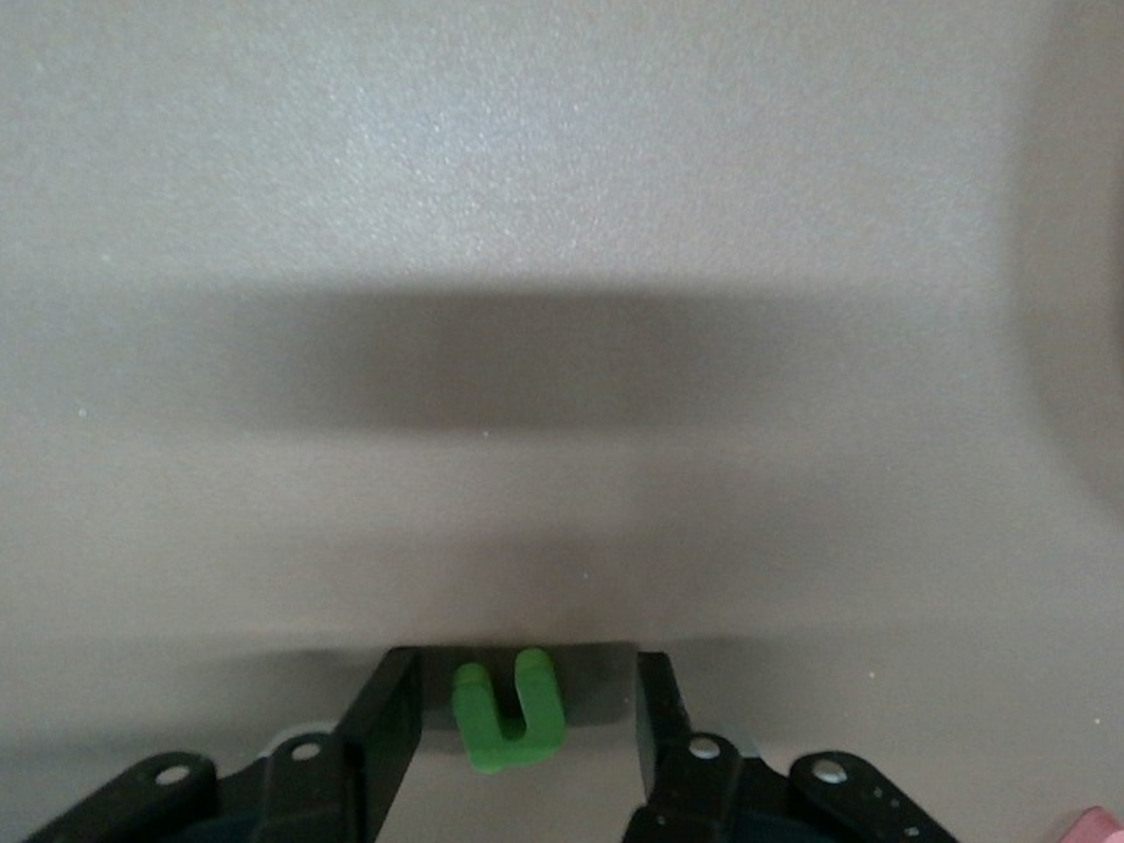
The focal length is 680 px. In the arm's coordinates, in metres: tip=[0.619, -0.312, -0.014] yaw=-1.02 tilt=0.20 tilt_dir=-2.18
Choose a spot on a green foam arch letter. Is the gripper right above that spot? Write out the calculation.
Green foam arch letter: pixel (510, 747)
Spot straight below the gripper: (524, 686)
Gap right in the image ~ -0.004 m
Gap up in the image ~ -0.001 m
Image right, in the arm's axes = (cos(yaw), sin(yaw)) = (cos(-1.02), sin(-1.02)) = (0.523, -0.852)
Image up, in the arm's axes = (-sin(yaw), cos(yaw)) = (0.852, 0.523)
Move = gap right * image right + gap up * image up = -0.004 * (0.523, -0.852) + (-0.001) * (0.852, 0.523) = (-0.003, 0.003) m
New position = tip + move = (0.619, -0.312) + (-0.003, 0.003) = (0.616, -0.309) m
Length of the move = sqrt((-0.003)**2 + 0.003**2) = 0.004 m
Lined up (within 0.02 m)? 0.004 < 0.02, so yes
